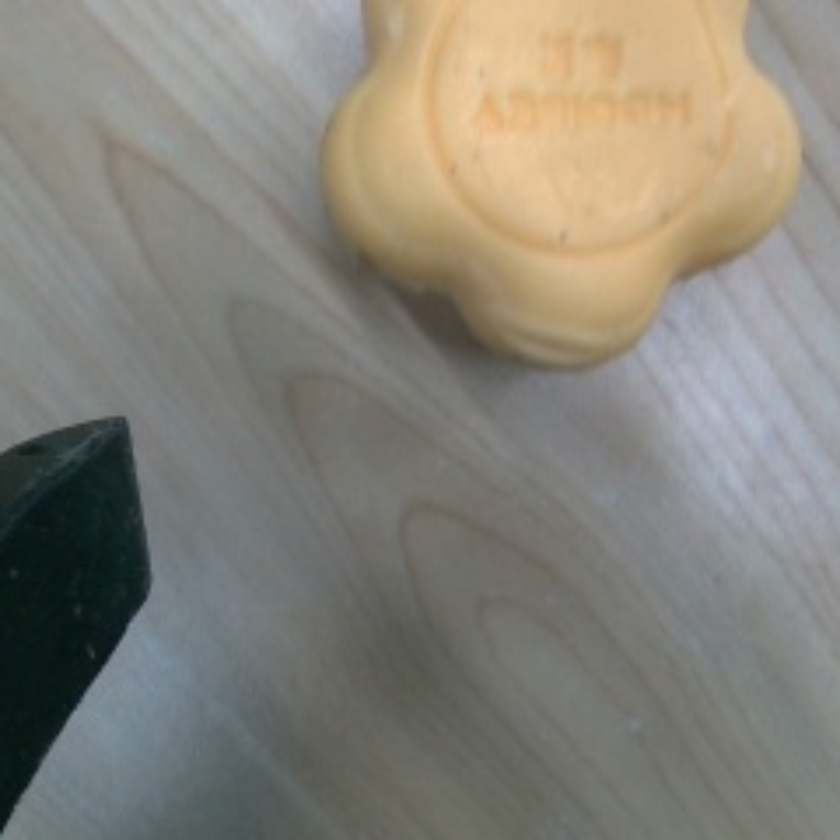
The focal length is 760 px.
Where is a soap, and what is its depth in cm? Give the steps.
Location: (561, 159)
Opposite edges: (323, 183), (796, 183)
Apparent span = 796 − 323 = 473 px
Physical span ≈ 5.8 cm
Depth = focal length × physical span / apparent span = 760 × 5.8 / 473 = 9.3 cm
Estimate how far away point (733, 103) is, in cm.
8.8
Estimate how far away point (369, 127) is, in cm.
8.9
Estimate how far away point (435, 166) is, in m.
0.088
